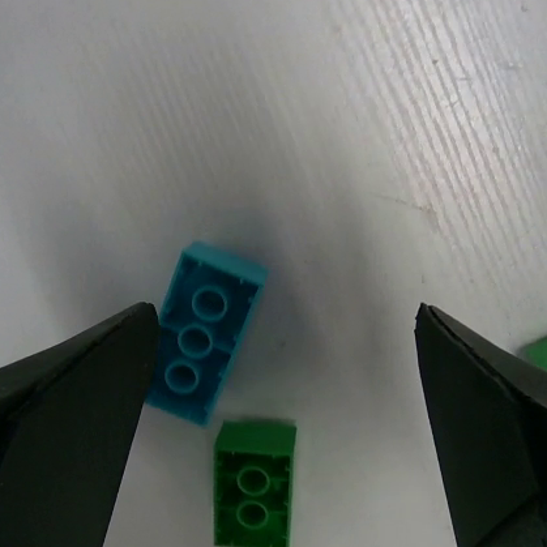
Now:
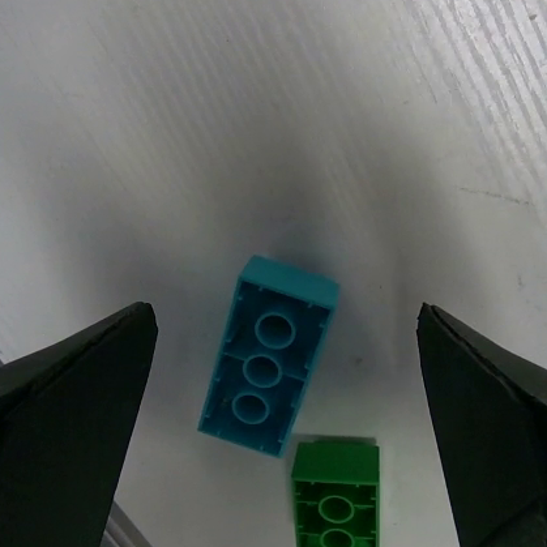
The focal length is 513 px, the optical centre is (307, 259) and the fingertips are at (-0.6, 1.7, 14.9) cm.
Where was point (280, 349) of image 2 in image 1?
[212, 322]
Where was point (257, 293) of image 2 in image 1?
[197, 268]
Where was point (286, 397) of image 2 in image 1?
[215, 368]
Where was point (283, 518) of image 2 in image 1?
[202, 491]
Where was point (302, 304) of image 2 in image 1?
[234, 281]
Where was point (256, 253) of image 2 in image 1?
[197, 238]
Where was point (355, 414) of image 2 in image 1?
[276, 395]
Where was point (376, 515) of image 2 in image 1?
[289, 489]
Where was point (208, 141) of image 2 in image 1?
[166, 141]
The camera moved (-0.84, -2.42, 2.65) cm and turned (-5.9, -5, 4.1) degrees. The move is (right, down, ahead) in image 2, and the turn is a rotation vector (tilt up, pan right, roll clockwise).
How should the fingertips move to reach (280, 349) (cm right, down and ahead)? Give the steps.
Same point in image 1: (212, 322)
Lens distortion: small
Corrected for the turn = (212, 322) rotated by (5.9, 5, -4.1) degrees = (261, 273)
Shift in y = 273 - 349 = -76 px
Pixels from centre = 273 - 259 = 14 px
Depth = (focal length × move down - pixels from centre × move ahead) / shift = (513 × (-2.42) - 14 × 2.65) / (-76) = (-1241.46 - 37.1) / (-76) = -1278.56 / (-76) = 16.8 cm
Right of the camera = (x - centre x) × depth / focal length = (280 - 307) × 16.8 / 513 = -0.9 cm
Down from the camera = (y - centre y) × depth / focal length = (349 - 259) × 16.8 / 513 = 2.9 cm
From the fingertips = (right, down, depth) - fingertips = (-0.9, 2.9, 16.8) - (-0.6, 1.7, 14.9) = (-0.3, 1.2, 1.9) cm
Would closing now pinch that exact spot? no
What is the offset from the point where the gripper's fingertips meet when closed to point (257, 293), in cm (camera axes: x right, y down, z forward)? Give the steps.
Same point in image 1: (197, 268)
Lens distortion: small
Corrected for the turn = (197, 268) rotated by (5.9, 5, -4.1) degrees = (242, 222)
Shift in y = 222 - 293 = -71 px
Pixels from centre = 222 - 259 = -37 px
Depth = (focal length × move down - pixels from centre × move ahead) / shift = (513 × (-2.42) - (-37) × 2.65) / (-71) = (-1241.46 - (-98.05)) / (-71) = -1143.41 / (-71) = 16.1 cm
Right of the camera = (x - centre x) × depth / focal length = (257 - 307) × 16.1 / 513 = -1.6 cm
Down from the camera = (y - centre y) × depth / focal length = (293 - 259) × 16.1 / 513 = 1.1 cm
From the fingertips = (right, down, depth) - fingertips = (-1.6, 1.1, 16.1) - (-0.6, 1.7, 14.9) = (-1.0, -0.6, 1.2) cm
Would closing now pinch that exact spot? maybe
